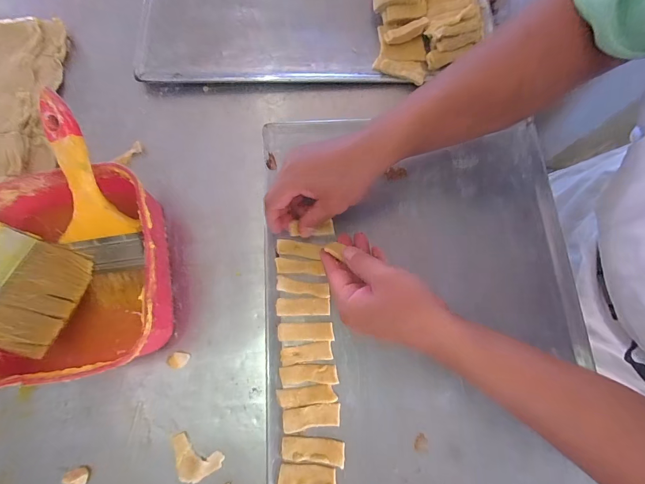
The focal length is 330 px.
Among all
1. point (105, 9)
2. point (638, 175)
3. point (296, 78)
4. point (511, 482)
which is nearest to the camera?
point (638, 175)

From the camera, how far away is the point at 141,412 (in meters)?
0.337

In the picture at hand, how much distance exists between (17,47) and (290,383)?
21.15 inches

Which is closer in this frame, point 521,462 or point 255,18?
point 521,462

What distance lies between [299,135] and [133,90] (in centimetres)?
23.7

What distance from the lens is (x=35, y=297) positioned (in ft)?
1.022

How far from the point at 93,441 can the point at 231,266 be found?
21.8 cm

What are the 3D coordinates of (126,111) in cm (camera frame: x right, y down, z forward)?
(-25.6, -17.0, 43.2)

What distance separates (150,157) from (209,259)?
0.154 m

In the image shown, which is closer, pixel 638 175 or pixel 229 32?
pixel 638 175

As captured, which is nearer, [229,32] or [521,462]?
[521,462]

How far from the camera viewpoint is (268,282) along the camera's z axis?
0.370 meters

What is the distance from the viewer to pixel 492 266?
14.81 inches

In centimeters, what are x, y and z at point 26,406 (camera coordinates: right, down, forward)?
(-29.8, 16.5, 33.4)

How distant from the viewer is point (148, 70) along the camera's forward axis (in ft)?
1.396

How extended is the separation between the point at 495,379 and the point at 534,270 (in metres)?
0.162

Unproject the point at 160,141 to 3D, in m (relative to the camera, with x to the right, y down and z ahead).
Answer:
(-0.204, -0.127, 0.417)

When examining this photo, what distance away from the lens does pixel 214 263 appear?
14.74 inches

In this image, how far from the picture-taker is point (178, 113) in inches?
16.95

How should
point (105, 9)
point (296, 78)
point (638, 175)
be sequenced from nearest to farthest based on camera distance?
1. point (638, 175)
2. point (296, 78)
3. point (105, 9)

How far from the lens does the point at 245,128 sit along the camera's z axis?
0.419 m

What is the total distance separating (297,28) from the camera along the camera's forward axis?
0.448 metres

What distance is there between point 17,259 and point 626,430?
0.519 meters
